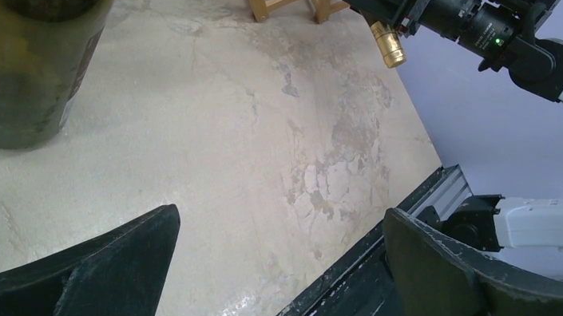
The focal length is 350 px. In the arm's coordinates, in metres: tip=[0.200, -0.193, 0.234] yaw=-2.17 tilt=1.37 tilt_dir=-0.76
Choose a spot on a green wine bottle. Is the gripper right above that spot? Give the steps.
Green wine bottle: pixel (33, 6)
Spot straight below the gripper: (130, 272)
Error right in the picture ≈ -0.111 m
Error up in the picture ≈ 0.083 m
Picture right, in the arm's axes = (cos(yaw), sin(yaw)) = (cos(-2.17), sin(-2.17)) = (-0.564, -0.826)
Picture up, in the arm's axes = (-sin(yaw), cos(yaw)) = (0.826, -0.564)
Move = error right × picture right + error up × picture up = -0.111 × (-0.564, -0.826) + 0.083 × (0.826, -0.564) = (0.131, 0.045) m
New position = tip + move = (0.200, -0.193) + (0.131, 0.045) = (0.331, -0.148) m
Distance to move = √(0.131² + 0.045²) = 0.139 m
Lined up (within 0.02 m)? 0.139 ≥ 0.02, so no
